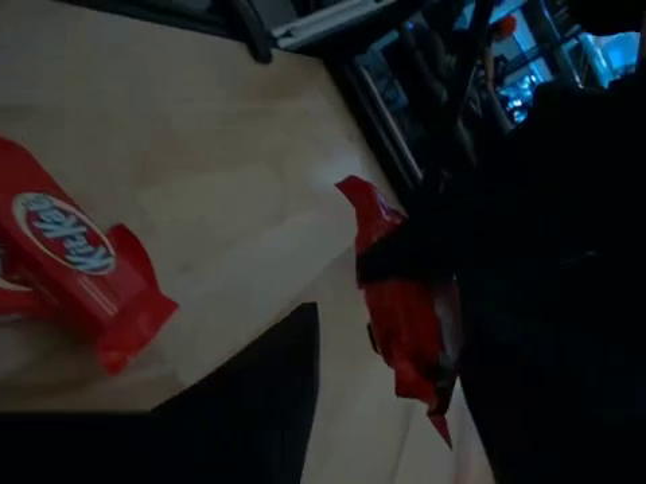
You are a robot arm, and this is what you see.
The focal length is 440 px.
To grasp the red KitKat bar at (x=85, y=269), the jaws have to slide left.
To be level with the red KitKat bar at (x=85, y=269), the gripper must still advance 0.04m.
